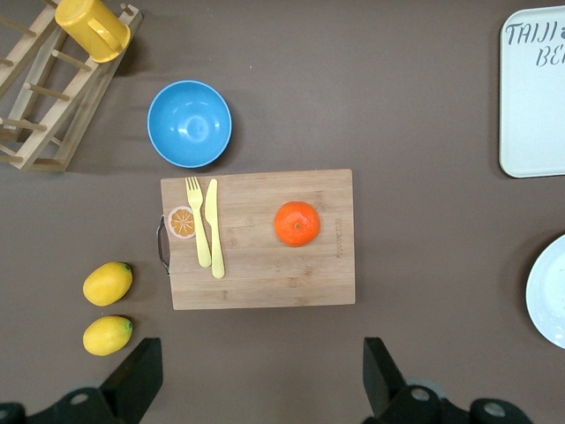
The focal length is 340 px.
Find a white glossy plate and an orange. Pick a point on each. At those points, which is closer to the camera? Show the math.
White glossy plate: pixel (546, 282), depth ≈ 58.7 cm
Orange: pixel (297, 220), depth ≈ 53.1 cm
Depths: 53.1 < 58.7
Answer: orange
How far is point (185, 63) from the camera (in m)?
0.58
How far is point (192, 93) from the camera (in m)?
0.56
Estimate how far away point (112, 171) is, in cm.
60.7
